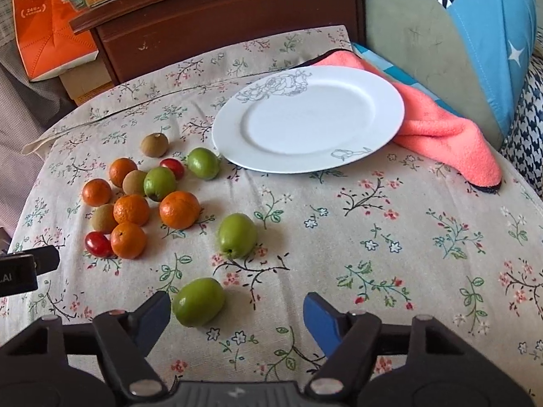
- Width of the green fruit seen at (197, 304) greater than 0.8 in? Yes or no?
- Yes.
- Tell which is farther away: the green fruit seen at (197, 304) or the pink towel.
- The pink towel.
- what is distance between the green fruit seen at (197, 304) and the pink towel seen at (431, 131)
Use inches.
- Around 9.9 in.
